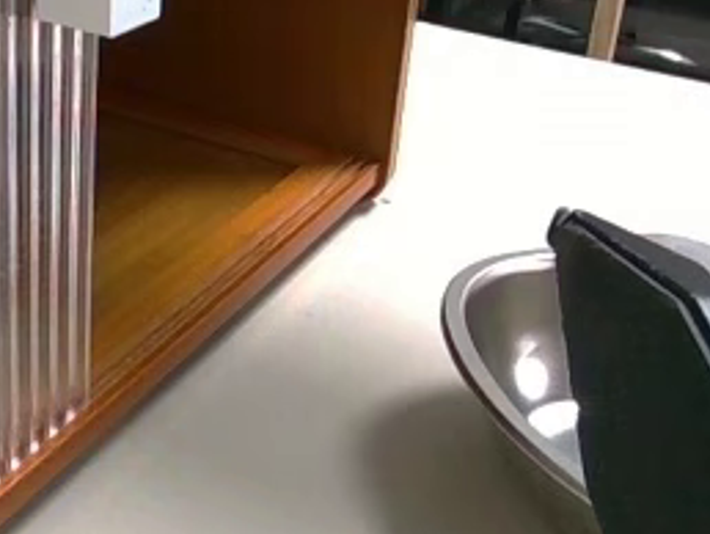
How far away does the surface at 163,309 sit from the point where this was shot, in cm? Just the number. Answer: 34.4
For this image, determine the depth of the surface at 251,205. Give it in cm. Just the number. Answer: 41.8
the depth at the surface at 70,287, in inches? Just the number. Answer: 10.4
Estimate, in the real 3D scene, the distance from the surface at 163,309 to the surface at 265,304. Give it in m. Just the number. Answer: 0.062
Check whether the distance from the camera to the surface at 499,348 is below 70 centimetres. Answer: Yes
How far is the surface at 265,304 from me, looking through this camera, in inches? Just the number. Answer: 15.7
